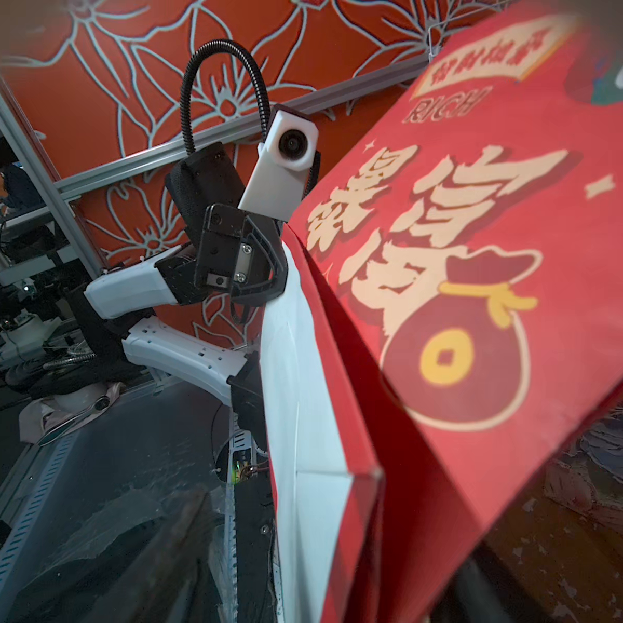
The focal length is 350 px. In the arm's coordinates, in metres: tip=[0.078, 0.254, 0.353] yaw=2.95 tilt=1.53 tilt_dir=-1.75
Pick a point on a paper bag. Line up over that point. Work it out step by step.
Paper bag: pixel (529, 243)
Where the gripper would land: below the picture
Offset right in the picture ≈ 0.059 m
Offset up in the picture ≈ 0.009 m
Picture right, in the arm's axes = (cos(yaw), sin(yaw)) = (cos(2.95), sin(2.95)) = (-0.982, 0.190)
Picture up, in the arm's axes = (-sin(yaw), cos(yaw)) = (-0.190, -0.982)
Move = offset right * picture right + offset up * picture up = 0.059 * (-0.982, 0.190) + 0.009 * (-0.190, -0.982) = (-0.060, 0.002) m
Goal = tip + move = (0.078, 0.254) + (-0.060, 0.002) = (0.018, 0.256) m
Distance to move = sqrt((-0.060)^2 + 0.002^2) = 0.060 m
Lined up before moving (within 0.02 m)? 0.060 >= 0.02, so no
